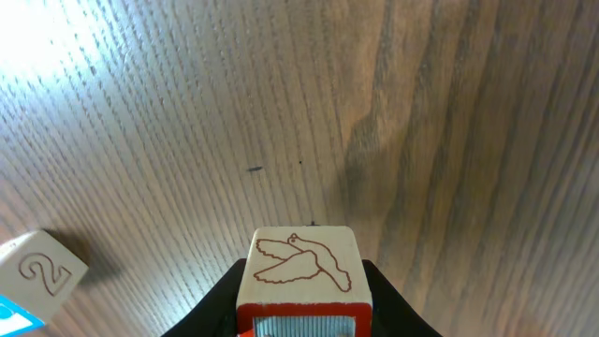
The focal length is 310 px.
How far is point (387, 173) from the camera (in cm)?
12.5
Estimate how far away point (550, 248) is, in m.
0.146
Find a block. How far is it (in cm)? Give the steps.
Pixel: (304, 298)
Edges: (241, 281), (366, 281)
Size in the image = 366 - 241 = 125 px
Physical size ≈ 2.9 cm
Depth = focal length * physical size / size in the image = 310 * 2.9 / 125 = 7.2 cm
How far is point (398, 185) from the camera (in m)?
0.127
